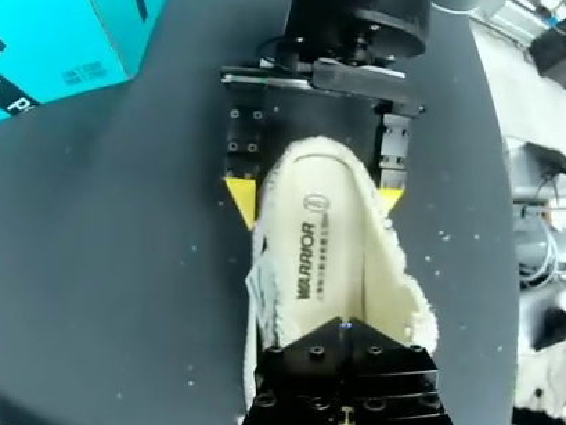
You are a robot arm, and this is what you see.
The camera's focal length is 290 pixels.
depth margin the spot at pixel (212, 148) over the spot at pixel (313, 298) ... 0.036 m
depth margin the spot at pixel (270, 266) over the spot at pixel (408, 413) ... 0.119 m
depth margin the spot at pixel (145, 71) over the spot at pixel (384, 182) ... 0.036 m
range to the spot at pixel (195, 267) ... 0.207 m
measured distance the spot at pixel (313, 298) to the spot at pixel (270, 266) ... 0.039 m
